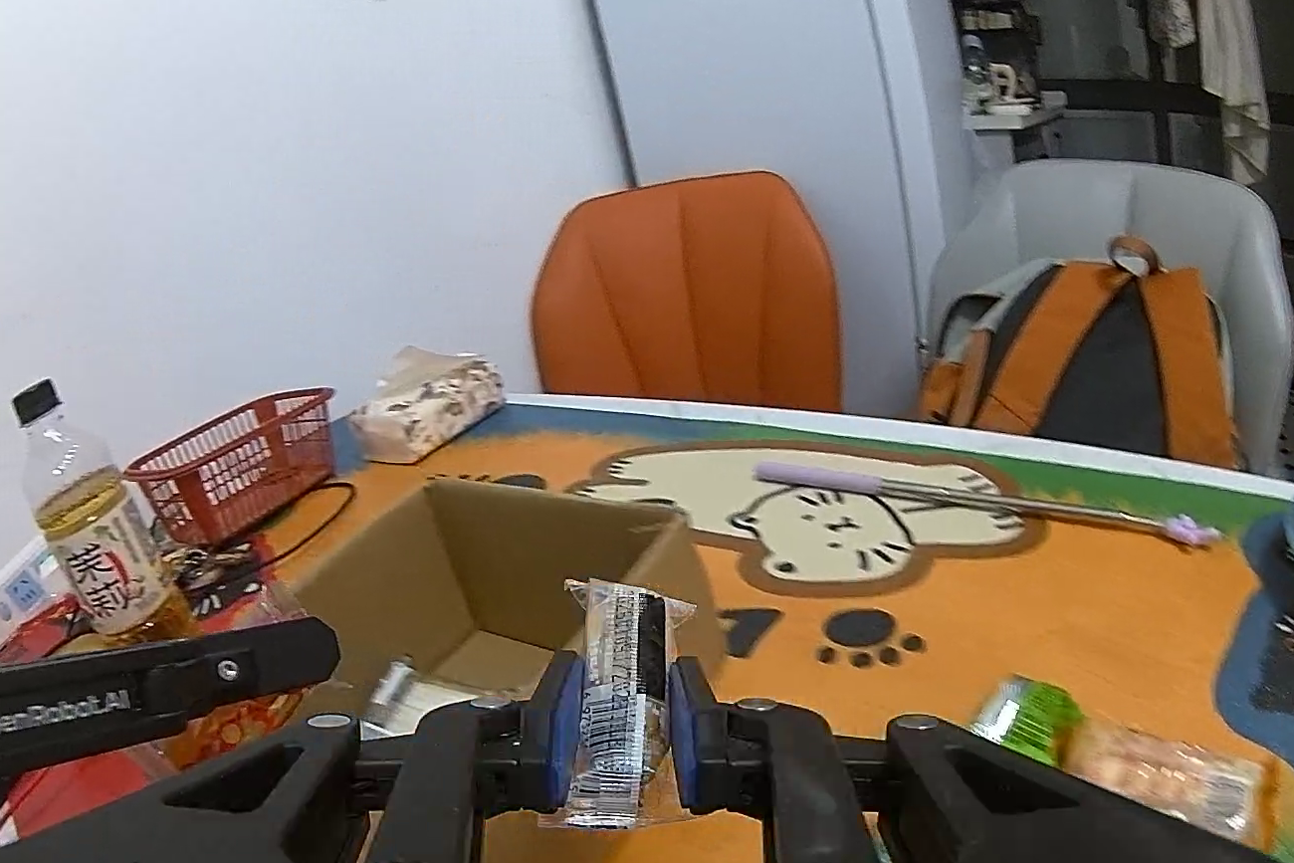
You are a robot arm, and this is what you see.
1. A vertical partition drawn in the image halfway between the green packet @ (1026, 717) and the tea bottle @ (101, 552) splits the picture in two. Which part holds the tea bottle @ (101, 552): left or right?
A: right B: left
B
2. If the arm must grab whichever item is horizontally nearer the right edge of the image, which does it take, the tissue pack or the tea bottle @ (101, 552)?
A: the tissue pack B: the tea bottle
A
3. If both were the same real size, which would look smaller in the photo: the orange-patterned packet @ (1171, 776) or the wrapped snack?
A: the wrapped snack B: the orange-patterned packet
A
